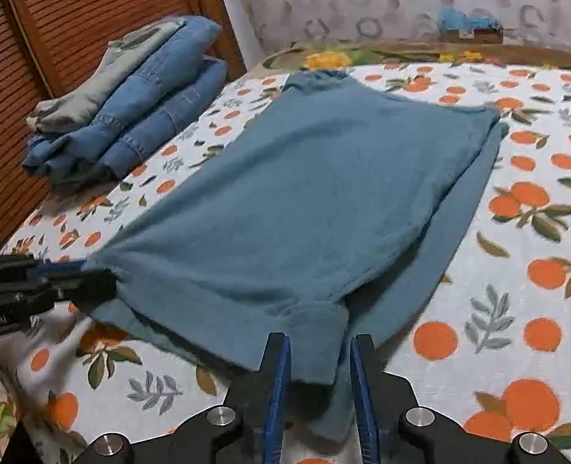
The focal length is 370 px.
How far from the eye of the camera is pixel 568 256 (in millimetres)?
166

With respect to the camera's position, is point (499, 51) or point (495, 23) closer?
point (499, 51)

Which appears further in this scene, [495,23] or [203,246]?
[495,23]

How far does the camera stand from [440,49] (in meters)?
1.206

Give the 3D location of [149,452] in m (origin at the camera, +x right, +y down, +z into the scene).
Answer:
(-0.030, 0.046, 0.067)

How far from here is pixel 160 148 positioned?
16.56 inches

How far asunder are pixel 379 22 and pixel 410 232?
2.071 m

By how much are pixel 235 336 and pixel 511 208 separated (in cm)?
17.8

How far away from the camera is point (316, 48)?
1.413 metres

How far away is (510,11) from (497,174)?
6.290ft

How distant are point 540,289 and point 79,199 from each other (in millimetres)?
463

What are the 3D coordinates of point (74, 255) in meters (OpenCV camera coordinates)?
(-0.200, 0.019, 0.317)

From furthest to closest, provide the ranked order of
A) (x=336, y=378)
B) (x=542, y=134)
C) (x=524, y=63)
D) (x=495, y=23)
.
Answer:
(x=495, y=23), (x=524, y=63), (x=542, y=134), (x=336, y=378)

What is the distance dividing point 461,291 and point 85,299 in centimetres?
21.4

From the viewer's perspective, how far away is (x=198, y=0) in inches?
48.75

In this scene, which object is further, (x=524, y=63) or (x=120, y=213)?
(x=524, y=63)

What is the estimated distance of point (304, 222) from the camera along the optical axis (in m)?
0.219

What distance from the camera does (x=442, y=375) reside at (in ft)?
0.486

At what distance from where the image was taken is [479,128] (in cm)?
26.3

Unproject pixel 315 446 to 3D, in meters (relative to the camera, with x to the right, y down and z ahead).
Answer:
(0.011, 0.091, 0.141)

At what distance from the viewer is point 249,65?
2.347m

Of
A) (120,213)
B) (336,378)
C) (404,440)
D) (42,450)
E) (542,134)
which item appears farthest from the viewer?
(120,213)

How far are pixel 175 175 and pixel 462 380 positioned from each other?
312mm
